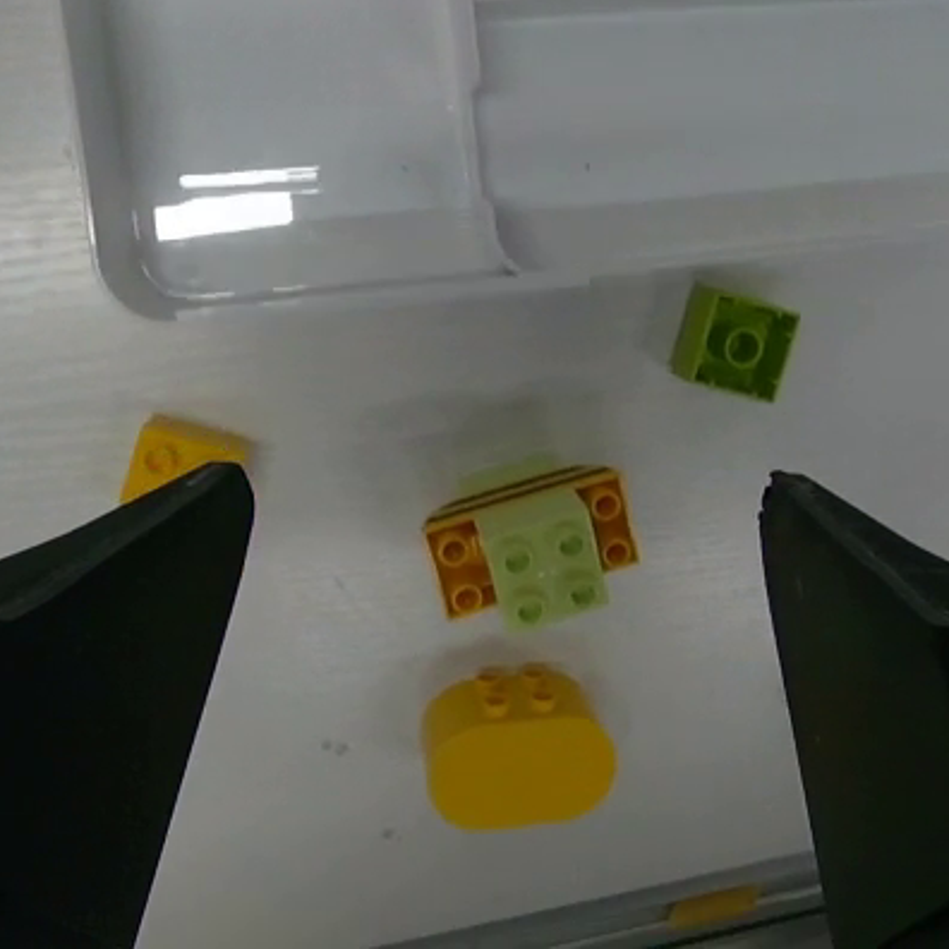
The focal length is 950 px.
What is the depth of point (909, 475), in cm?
35.3
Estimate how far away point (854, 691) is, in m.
0.10
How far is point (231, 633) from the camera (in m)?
0.31
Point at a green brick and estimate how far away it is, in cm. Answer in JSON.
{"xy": [736, 339], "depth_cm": 31.6}
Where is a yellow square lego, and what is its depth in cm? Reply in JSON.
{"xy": [173, 446], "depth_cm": 28.4}
